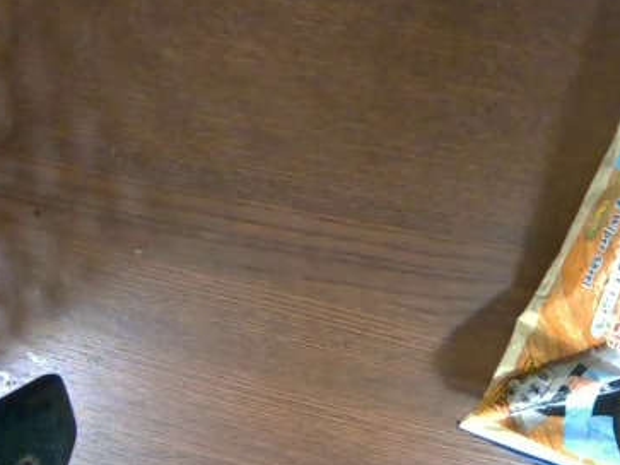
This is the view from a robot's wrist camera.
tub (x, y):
can't see any tub
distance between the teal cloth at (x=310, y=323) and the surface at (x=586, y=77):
teal cloth not found
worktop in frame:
Y
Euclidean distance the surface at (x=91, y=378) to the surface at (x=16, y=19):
17 cm
